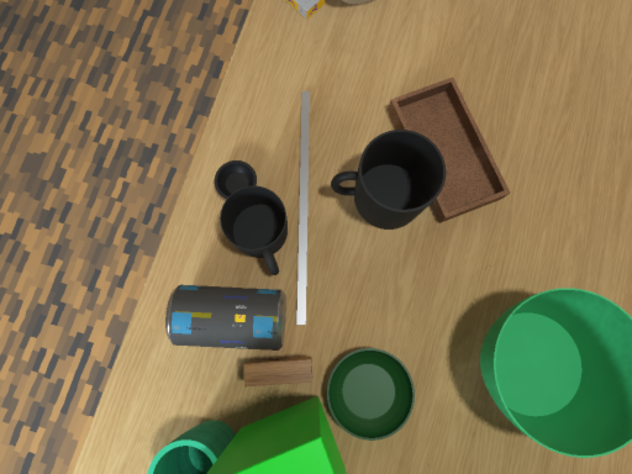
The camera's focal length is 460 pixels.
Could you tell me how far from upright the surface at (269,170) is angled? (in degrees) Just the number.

90

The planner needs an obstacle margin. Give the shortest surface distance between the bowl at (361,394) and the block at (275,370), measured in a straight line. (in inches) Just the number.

0.7

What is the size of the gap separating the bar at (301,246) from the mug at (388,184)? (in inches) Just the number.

1.6

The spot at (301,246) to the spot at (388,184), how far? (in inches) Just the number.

5.2

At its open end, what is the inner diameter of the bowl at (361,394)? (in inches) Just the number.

3.6

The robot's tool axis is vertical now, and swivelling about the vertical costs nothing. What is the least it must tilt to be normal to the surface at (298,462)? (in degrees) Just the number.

0

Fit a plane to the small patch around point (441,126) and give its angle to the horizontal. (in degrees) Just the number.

0

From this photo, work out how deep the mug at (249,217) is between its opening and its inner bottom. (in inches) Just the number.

2.5

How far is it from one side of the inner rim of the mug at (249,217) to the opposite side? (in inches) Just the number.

2.7

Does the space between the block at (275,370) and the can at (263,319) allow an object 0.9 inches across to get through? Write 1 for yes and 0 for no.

0

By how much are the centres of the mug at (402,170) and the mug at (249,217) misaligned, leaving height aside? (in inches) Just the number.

6.5

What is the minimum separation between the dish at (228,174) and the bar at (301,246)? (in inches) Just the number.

2.1

